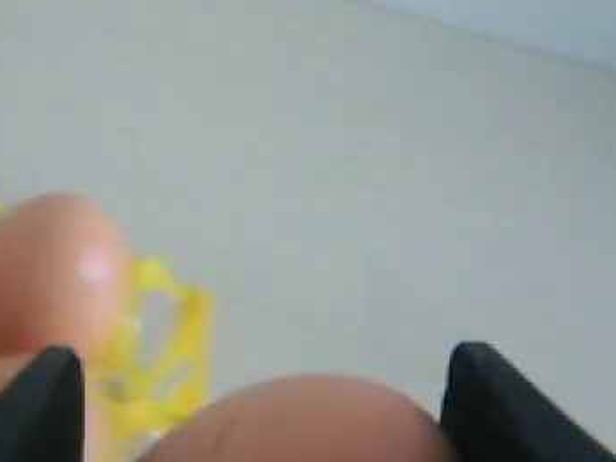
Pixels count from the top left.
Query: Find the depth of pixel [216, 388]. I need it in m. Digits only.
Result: 0.104
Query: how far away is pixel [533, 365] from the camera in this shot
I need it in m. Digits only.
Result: 0.361
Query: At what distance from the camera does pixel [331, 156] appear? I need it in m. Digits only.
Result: 0.407
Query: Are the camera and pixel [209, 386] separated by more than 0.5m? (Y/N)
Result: N.
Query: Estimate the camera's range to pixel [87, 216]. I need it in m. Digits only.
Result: 0.230
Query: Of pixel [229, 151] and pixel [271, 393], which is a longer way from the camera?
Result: pixel [229, 151]
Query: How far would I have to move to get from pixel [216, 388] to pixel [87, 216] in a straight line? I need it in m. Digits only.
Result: 0.137
